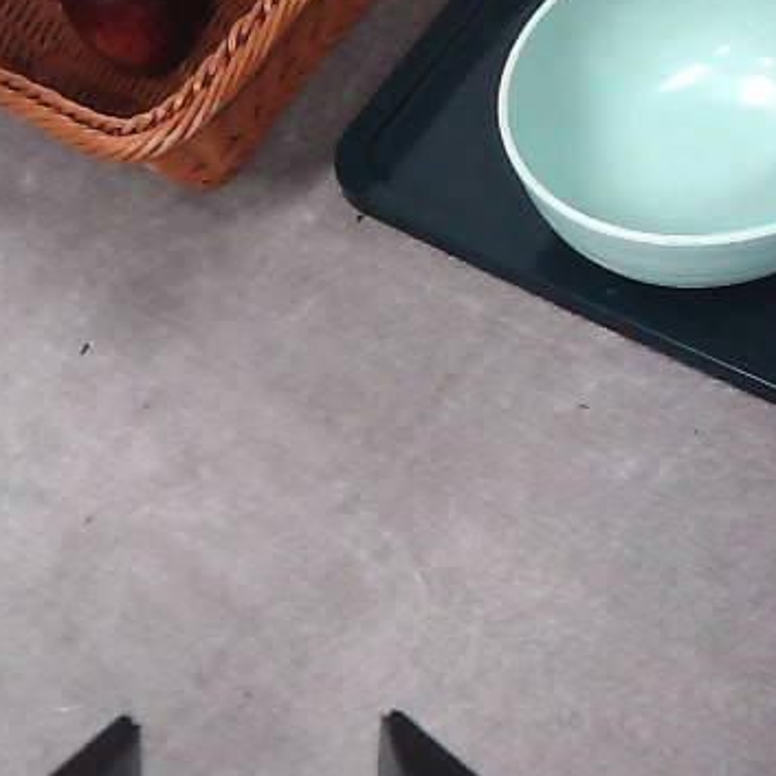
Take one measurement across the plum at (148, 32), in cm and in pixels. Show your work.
Actual size ~ 5.4 cm
Endpoints: (75, 32), (201, 32)
Size in pixels = 201 - 75 = 126 px
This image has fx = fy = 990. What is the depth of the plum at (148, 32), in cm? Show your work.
Depth = focal length * actual size / size in pixels = 990 * 5.4 / 126 = 42.4 cm
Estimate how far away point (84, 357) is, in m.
0.402
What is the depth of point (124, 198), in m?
0.428
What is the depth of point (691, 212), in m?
0.331
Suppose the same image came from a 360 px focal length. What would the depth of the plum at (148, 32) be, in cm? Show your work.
Depth = focal length * actual size / size in pixels = 360 * 5.4 / 126 = 15.4 cm
